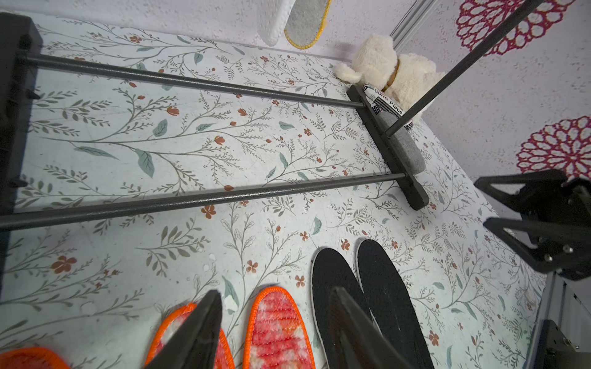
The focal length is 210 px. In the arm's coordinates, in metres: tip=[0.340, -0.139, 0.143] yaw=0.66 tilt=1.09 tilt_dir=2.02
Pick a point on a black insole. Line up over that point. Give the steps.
Black insole: pixel (384, 288)
Spot straight below the gripper: (229, 313)
Gap right in the picture ~ 0.204 m
Gap up in the picture ~ 0.029 m
Picture right, in the arm's axes = (cos(yaw), sin(yaw)) = (cos(0.66), sin(0.66)) = (0.790, 0.613)
Picture up, in the arm's axes = (-sin(yaw), cos(yaw)) = (-0.613, 0.790)
Move = gap right * picture right + gap up * picture up = 0.204 * (0.790, 0.613) + 0.029 * (-0.613, 0.790) = (0.143, 0.148) m
Target = tip + move = (0.340, -0.139) + (0.143, 0.148) = (0.483, 0.009) m
Distance to move = sqrt(0.143**2 + 0.148**2) = 0.206 m
Lined up before moving (within 0.02 m)? 0.206 >= 0.02, so no
